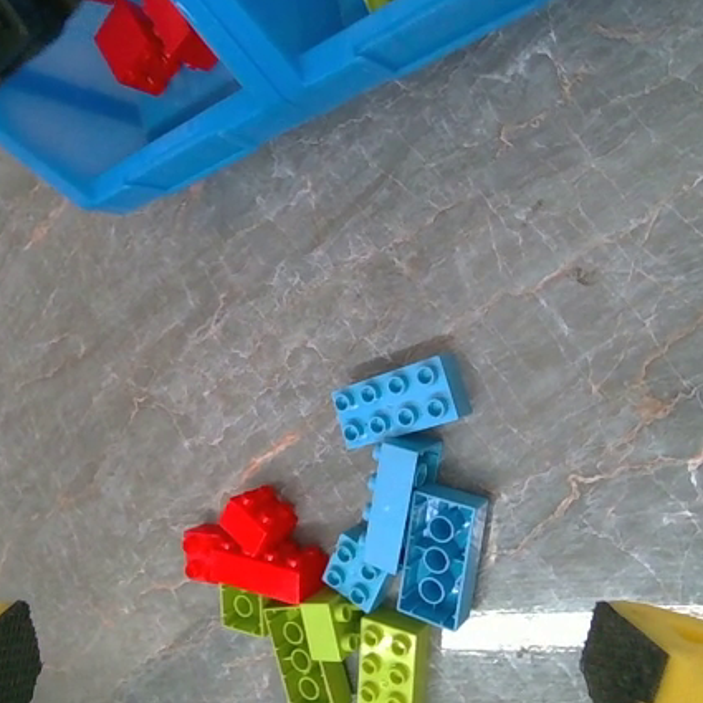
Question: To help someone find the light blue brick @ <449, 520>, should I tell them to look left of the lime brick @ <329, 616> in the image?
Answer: no

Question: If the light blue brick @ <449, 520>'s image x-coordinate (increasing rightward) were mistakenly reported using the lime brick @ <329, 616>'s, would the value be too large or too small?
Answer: too small

